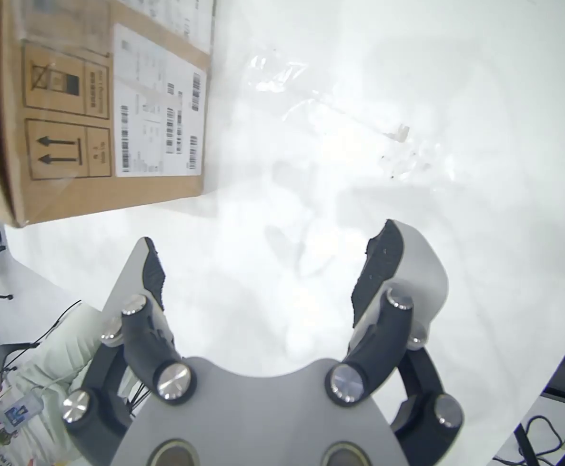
is the spot at pixel (203, 283) nearer to camera compared to the table located at (472, 54)
(yes/no)
No.
Find out if the box located at (92, 126) is farther than 300 mm from the camera
(yes/no)
No.
Please tell me the depth of the spot at pixel (115, 53) as seen from the camera. No need to be exact. Tell me briefly.
I'd say 126 mm.
Find the depth of the spot at pixel (397, 355). No need to be exact. Tell me briefly.
The depth is 66 mm.
In this picture, how far from the camera is the spot at pixel (20, 337)? No need to be exact. Tell me briefly.
The camera is 1989 mm from the spot at pixel (20, 337).
Given the spot at pixel (405, 89) and the spot at pixel (83, 393), return the one farther from the camera. Tell me briefly.
That's the spot at pixel (405, 89).
Quick one: depth of the spot at pixel (426, 23)? No need to be exact. Tell me briefly.
I'd say 151 mm.
